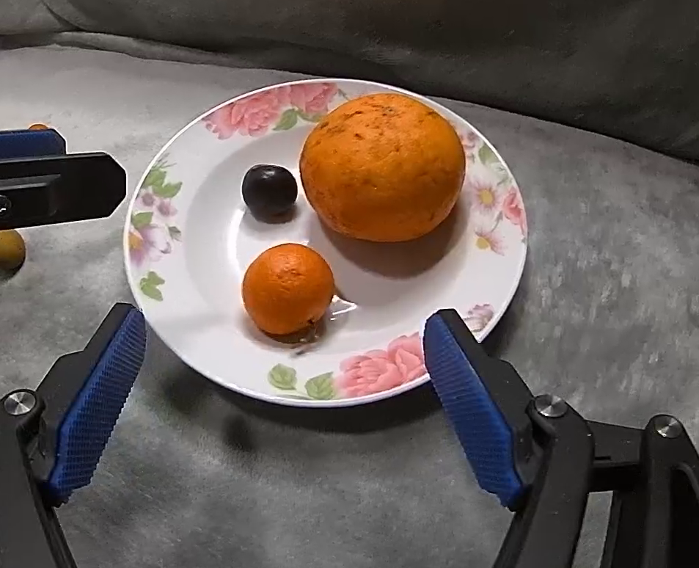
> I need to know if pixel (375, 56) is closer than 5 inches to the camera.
no
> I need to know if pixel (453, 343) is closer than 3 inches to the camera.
no
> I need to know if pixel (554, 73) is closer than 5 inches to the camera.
no
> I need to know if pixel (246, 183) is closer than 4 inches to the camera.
no
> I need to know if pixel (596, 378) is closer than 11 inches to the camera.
yes
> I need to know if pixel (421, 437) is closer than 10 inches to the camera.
yes
